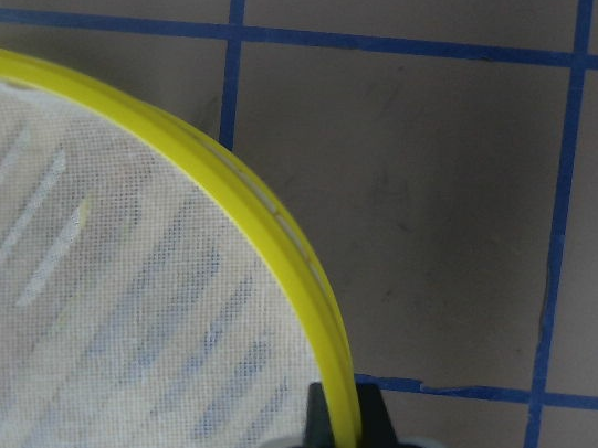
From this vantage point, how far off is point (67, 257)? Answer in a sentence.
The depth of point (67, 257) is 6.1in.

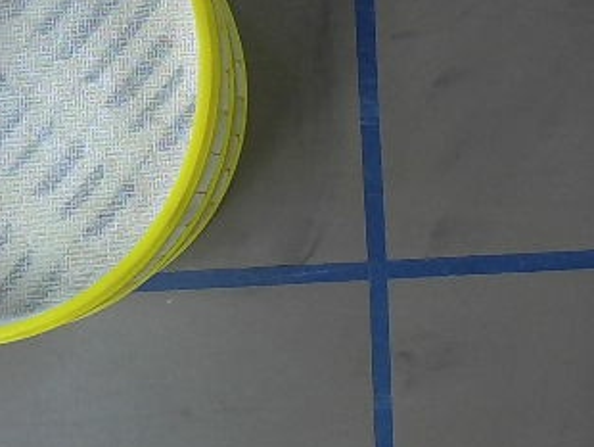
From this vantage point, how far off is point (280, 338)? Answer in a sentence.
The depth of point (280, 338) is 18.5in.

